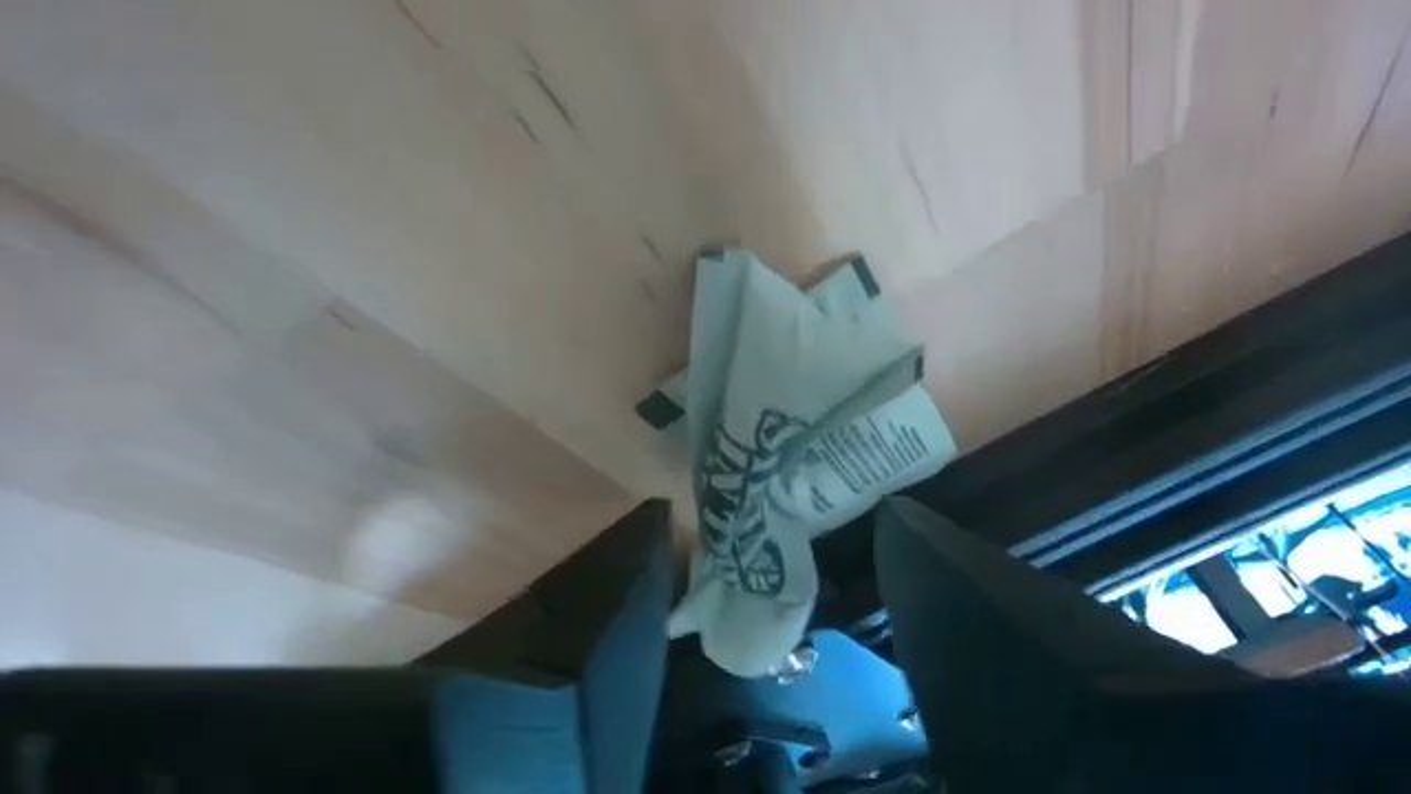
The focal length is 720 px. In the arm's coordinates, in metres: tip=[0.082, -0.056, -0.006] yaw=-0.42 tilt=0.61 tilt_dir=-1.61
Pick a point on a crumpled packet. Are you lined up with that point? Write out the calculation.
Crumpled packet: at (785, 442)
Spot straight below the gripper: (778, 523)
Gap right in the picture ≈ 0.001 m
Gap up in the picture ≈ 0.015 m
Picture right, in the arm's axes = (cos(yaw), sin(yaw)) = (cos(-0.42), sin(-0.42)) = (0.913, -0.408)
Picture up, in the arm's axes = (-sin(yaw), cos(yaw)) = (0.408, 0.913)
Move = gap right × picture right + gap up × picture up = 0.001 × (0.913, -0.408) + 0.015 × (0.408, 0.913) = (0.007, 0.013) m
Goal = tip + move = (0.082, -0.056) + (0.007, 0.013) = (0.089, -0.043) m
Length of the move = √(0.007² + 0.013²) = 0.015 m
Lined up (within 0.02 m)? 0.015 < 0.02, so yes
